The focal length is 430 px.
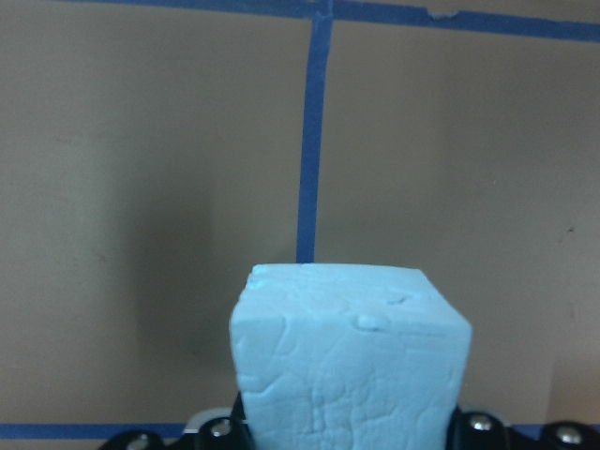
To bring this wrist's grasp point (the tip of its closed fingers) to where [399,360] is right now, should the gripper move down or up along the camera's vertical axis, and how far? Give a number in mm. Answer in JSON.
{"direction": "up", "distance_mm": 21}

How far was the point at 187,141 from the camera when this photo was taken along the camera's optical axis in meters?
0.22

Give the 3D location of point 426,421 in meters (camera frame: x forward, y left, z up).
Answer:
(0.112, -0.032, -0.051)

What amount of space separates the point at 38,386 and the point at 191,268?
4.44 inches

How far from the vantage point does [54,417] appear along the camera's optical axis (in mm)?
250

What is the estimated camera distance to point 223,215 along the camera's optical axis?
0.763 ft

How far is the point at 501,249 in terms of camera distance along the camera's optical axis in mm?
247

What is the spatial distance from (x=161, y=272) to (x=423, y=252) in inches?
5.72

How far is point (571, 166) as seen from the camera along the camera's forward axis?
23.9cm

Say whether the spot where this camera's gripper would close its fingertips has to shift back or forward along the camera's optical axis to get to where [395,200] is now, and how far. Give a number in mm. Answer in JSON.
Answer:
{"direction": "forward", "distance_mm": 76}

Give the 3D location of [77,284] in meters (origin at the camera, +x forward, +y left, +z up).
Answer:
(0.235, 0.123, -0.033)

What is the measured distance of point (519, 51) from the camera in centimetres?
22.5

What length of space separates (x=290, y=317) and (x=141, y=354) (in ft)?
0.53

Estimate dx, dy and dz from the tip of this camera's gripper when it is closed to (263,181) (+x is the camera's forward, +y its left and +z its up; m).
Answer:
(0.070, 0.033, 0.081)

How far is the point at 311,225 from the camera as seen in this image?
0.24m

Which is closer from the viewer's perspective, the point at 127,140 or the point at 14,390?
the point at 127,140

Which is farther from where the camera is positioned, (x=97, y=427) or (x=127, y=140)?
(x=97, y=427)

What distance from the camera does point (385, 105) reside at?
226mm

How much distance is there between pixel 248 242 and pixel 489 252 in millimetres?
136

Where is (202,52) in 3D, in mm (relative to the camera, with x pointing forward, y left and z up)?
(215, 51, 85)

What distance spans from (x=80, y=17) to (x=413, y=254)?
209 mm

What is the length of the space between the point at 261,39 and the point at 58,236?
0.482ft

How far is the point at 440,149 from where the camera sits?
0.23 m

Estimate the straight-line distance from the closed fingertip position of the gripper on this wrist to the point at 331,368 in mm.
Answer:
44

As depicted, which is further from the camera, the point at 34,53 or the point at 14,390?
the point at 14,390
